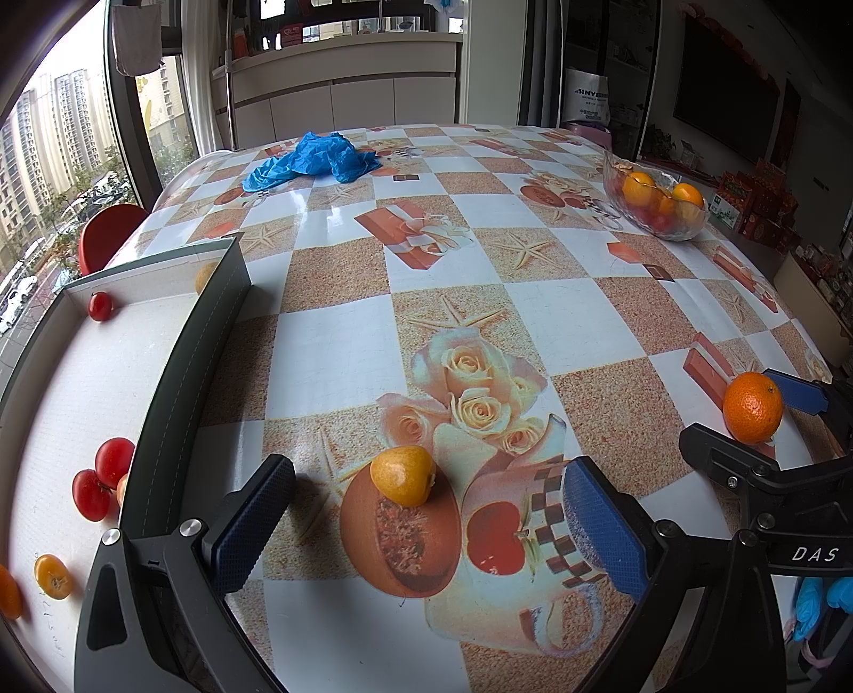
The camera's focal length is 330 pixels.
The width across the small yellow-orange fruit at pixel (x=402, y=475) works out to 2 cm.
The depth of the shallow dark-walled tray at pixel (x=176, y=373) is 11 cm.
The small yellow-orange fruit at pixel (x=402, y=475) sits 10 cm from the camera.
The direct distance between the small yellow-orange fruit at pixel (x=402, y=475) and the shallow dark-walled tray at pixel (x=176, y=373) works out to 10 cm.
